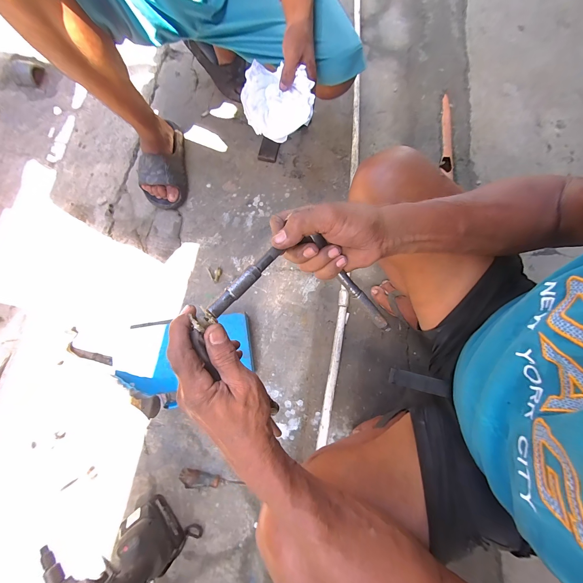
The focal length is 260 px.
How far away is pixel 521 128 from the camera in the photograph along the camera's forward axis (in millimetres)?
773

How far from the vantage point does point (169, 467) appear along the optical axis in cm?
57.8

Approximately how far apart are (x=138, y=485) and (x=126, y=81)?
85.5 cm

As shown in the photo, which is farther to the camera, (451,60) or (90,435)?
(451,60)

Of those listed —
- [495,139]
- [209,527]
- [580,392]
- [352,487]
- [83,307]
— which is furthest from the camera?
[495,139]

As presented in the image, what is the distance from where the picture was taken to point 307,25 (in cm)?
43.6

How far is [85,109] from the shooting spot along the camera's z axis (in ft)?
2.530

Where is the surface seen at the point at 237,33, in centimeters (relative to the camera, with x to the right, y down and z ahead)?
(-11.0, -52.2, 52.4)

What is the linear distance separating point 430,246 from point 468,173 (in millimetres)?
632

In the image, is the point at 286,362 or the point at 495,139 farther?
the point at 495,139

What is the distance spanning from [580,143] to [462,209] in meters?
0.853

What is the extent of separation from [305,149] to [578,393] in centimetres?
78.5

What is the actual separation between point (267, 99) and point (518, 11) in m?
1.038

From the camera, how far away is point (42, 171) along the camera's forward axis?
726mm

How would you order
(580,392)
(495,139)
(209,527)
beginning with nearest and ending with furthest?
1. (580,392)
2. (209,527)
3. (495,139)

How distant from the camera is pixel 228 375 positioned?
236 millimetres

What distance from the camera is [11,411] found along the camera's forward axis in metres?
0.584

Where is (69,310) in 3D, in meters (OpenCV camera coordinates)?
(-0.541, 0.047, 0.631)

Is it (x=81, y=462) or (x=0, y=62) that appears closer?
(x=81, y=462)

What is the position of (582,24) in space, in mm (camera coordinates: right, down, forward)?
(922, -848, 820)

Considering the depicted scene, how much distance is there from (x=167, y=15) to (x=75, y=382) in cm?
78.0

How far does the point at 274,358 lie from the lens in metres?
0.636

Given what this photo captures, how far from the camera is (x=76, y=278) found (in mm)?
659
